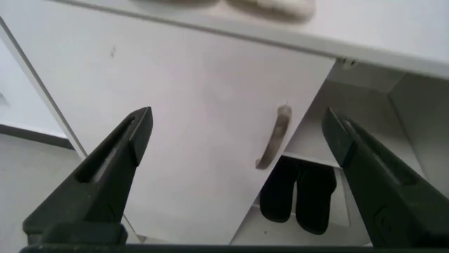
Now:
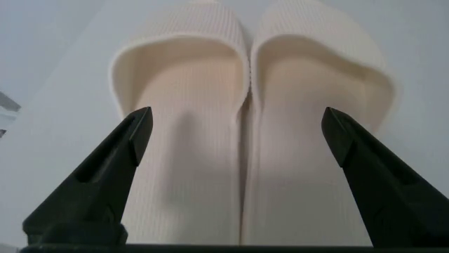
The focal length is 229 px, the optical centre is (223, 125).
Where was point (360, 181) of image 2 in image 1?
on the gripper
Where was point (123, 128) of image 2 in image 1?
on the gripper
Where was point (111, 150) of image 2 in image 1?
on the gripper
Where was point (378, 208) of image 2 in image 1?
on the gripper
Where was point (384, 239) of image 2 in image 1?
on the gripper
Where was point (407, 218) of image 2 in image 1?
on the gripper
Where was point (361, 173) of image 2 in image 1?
on the gripper
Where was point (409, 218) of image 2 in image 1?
on the gripper
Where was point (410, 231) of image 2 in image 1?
on the gripper
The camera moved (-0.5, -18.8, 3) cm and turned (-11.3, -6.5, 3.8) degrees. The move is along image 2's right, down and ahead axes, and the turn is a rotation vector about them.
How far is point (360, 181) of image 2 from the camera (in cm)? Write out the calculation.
In image 1: it moves with the camera, so can't triangulate
Estimated depth: about 9.1 cm
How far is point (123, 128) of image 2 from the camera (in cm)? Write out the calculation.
In image 1: it moves with the camera, so can't triangulate
Estimated depth: about 10.1 cm
